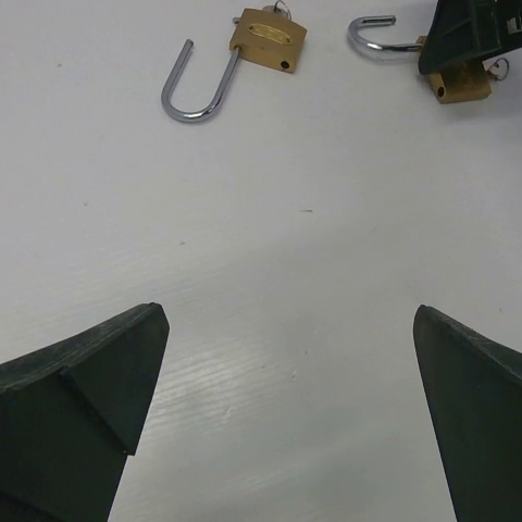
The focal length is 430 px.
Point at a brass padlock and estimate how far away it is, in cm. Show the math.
Location: (269, 40)
Endpoints: (236, 26), (301, 47)
Span in the image = √((301 − 236)² + (47 − 26)²) = 68 px
True span ≈ 5.6 cm
Depth = focal length × true span ÷ span in the image = 430 × 5.6 ÷ 68 = 35.4 cm
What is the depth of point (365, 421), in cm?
25.7
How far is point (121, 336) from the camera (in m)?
0.12
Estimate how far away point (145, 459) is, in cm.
23.0
